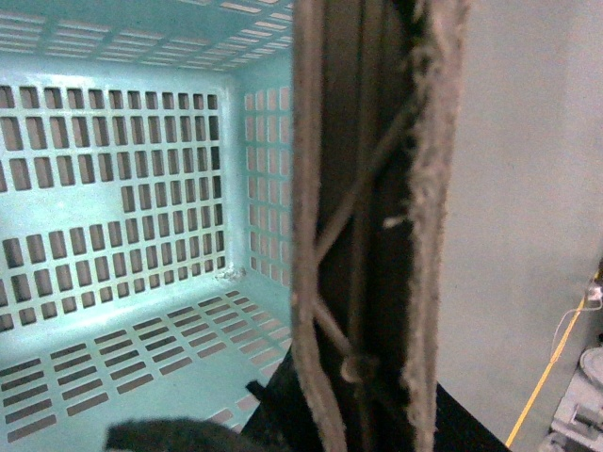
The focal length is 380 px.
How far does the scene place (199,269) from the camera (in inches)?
14.46

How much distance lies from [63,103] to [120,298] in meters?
0.163

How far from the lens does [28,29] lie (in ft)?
0.658

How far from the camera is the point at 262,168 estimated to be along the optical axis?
335mm

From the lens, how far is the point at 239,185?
14.31 inches

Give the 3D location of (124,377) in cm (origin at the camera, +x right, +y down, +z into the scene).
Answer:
(-13.1, 10.9, 27.8)

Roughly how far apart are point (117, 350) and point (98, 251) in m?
0.082

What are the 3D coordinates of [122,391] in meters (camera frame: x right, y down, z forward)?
(-0.127, 0.114, 0.267)

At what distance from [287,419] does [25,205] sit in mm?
279

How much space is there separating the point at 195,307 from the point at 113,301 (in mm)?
71

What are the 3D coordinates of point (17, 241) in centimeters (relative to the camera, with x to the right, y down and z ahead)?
(-20.5, 0.7, 27.0)

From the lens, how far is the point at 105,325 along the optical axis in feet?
1.049

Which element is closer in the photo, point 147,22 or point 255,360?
point 147,22

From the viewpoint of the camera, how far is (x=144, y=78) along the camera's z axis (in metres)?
0.295

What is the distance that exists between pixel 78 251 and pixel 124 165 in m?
0.079

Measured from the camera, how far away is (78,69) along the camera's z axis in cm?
26.6

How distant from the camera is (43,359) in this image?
288 millimetres

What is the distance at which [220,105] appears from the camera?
0.339 metres

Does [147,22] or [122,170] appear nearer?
[147,22]

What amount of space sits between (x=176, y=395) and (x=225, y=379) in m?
0.036
